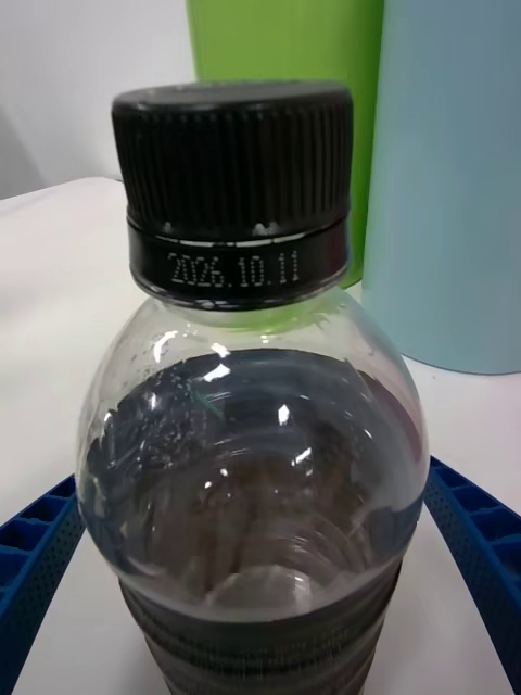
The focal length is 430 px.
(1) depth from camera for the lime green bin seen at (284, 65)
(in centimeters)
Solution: 26.6 centimeters
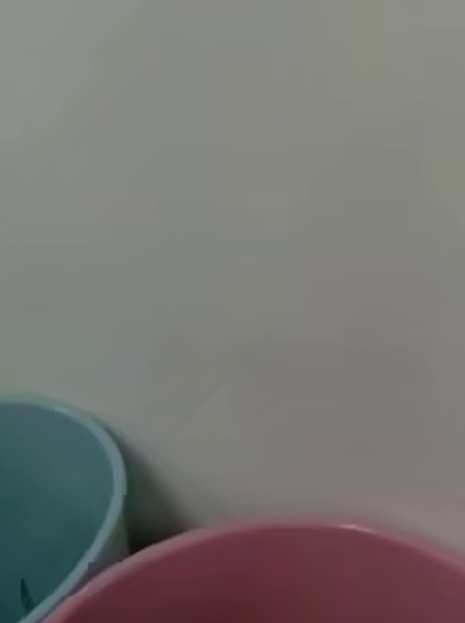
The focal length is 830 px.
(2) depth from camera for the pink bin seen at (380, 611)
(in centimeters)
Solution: 28.4 centimeters
